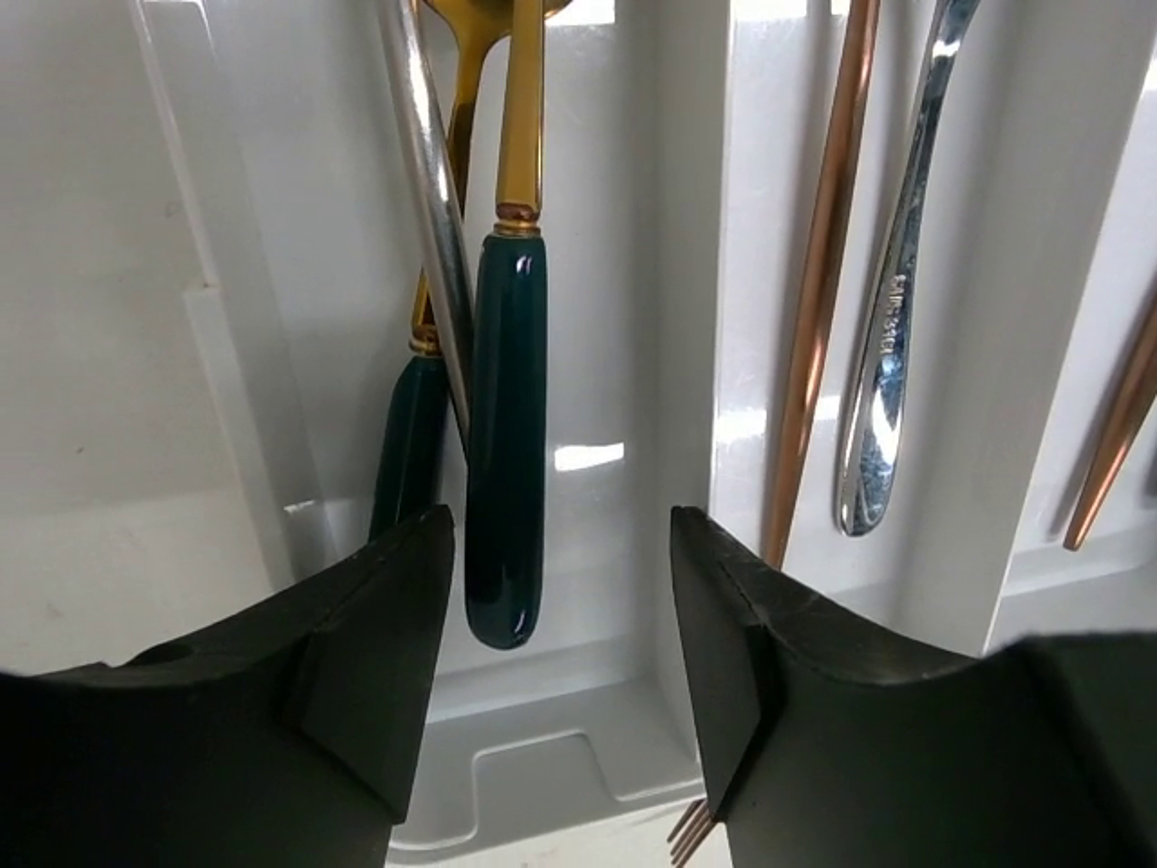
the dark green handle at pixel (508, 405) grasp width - 0.014 m
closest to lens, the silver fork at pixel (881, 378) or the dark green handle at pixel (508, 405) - the dark green handle
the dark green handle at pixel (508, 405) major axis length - 0.082 m
